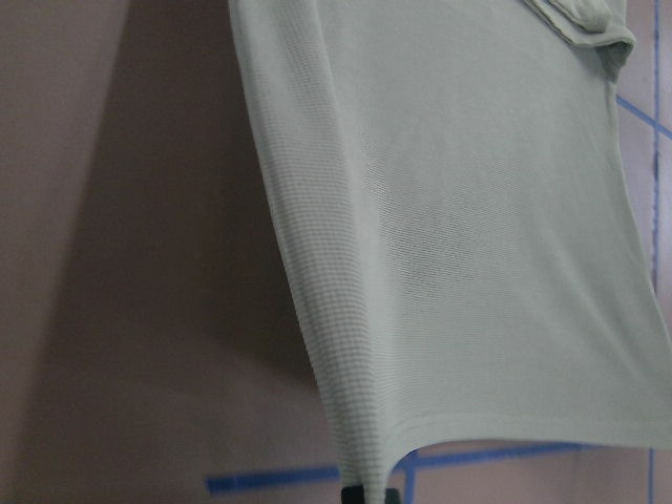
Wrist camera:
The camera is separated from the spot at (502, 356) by 405 mm.
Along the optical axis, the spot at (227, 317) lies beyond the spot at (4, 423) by 63 mm.
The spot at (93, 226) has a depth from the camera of 247 mm.
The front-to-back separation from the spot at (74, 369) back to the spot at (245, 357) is 50 mm.
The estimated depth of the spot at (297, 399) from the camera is 305 mm.
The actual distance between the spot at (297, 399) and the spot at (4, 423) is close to 153 mm.
